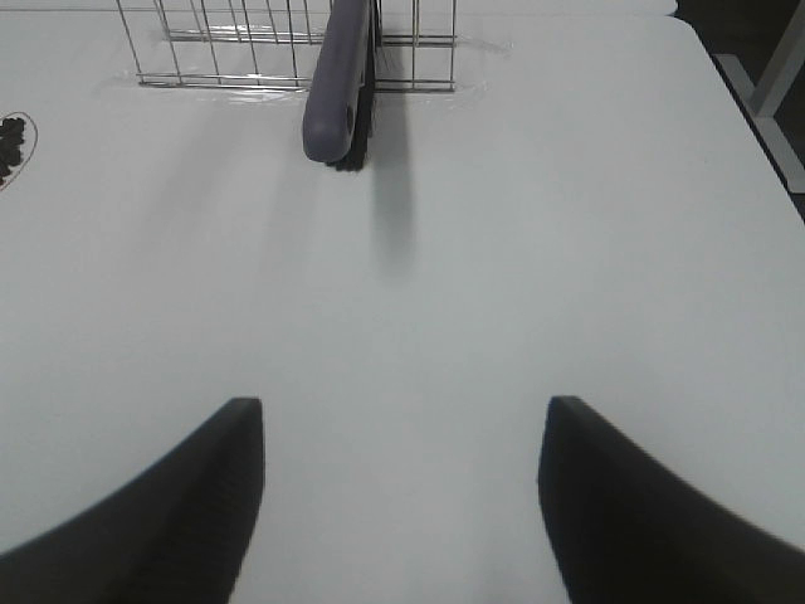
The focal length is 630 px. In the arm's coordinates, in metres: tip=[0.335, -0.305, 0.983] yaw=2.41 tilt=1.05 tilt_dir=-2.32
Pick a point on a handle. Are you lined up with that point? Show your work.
Handle: pixel (328, 125)
Spot straight below the gripper: below the image
Error right in the image ≈ -0.033 m
Error up in the image ≈ 0.235 m
Image right, in the arm's axes = (cos(yaw), sin(yaw)) = (cos(2.41), sin(2.41)) = (-0.744, 0.668)
Image up, in the arm's axes = (-sin(yaw), cos(yaw)) = (-0.668, -0.744)
Move = error right · image right + error up · image up = -0.033 · (-0.744, 0.668) + 0.235 · (-0.668, -0.744) = (-0.132, -0.197) m
Goal = tip + move = (0.335, -0.305) + (-0.132, -0.197) = (0.203, -0.502) m
Distance to move = √((-0.132)² + (-0.197)²) = 0.237 m
Lined up (within 0.02 m)? 0.237 ≥ 0.02, so no
